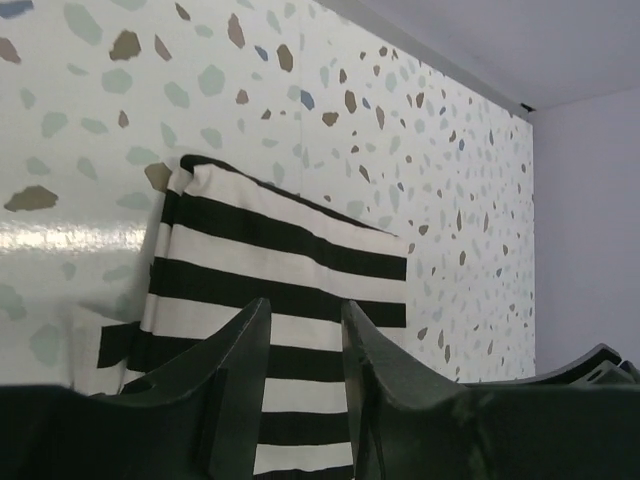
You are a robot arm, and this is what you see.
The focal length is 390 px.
> What's the camera depth reading for the surface at [361, 238]?
31.0 centimetres
> what is distance between the surface at [291, 56] and the surface at [615, 268]
59.7 centimetres
> What's the depth of the surface at [85, 257] in this frame?
19.0 centimetres
